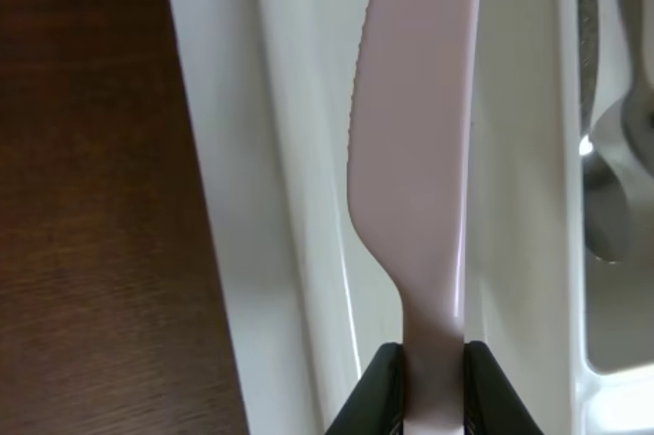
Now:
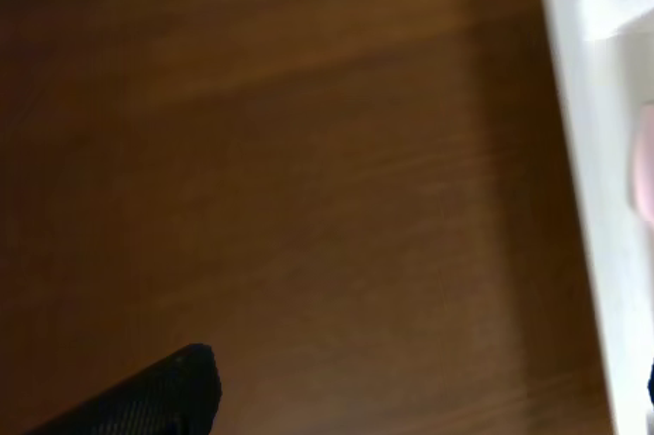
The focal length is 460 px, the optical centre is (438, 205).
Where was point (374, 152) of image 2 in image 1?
out of view
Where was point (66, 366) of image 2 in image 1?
out of view
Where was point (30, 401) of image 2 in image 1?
out of view
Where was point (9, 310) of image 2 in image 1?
out of view
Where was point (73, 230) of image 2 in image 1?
out of view
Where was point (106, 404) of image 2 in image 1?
on the gripper
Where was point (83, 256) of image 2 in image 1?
out of view
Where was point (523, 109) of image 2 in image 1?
out of view
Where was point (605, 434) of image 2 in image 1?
out of view
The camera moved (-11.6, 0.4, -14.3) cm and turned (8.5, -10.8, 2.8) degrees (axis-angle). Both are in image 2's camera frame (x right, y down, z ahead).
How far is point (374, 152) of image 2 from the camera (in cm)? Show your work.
In image 1: out of view, so can't triangulate
Depth by eye: about 30.3 cm
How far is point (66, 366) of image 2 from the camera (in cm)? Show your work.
In image 1: out of view, so can't triangulate
Depth by eye: about 30.2 cm
